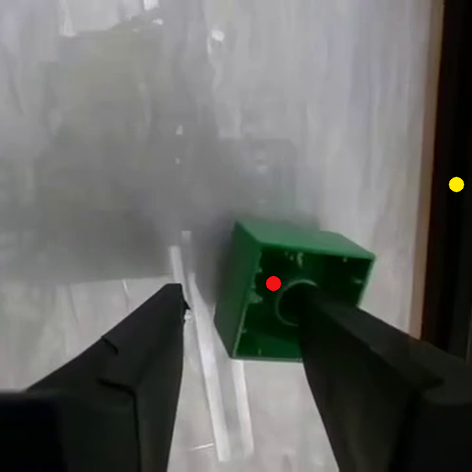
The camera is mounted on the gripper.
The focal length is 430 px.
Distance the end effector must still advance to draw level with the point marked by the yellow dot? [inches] About 1.2 inches along the axis.
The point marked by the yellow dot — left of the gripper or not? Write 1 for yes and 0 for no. 0
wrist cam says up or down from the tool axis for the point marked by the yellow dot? Should be up.
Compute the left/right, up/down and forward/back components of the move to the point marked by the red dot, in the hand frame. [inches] You'd move 0.4 inches right, 0.2 inches up and 0.2 inches forward.
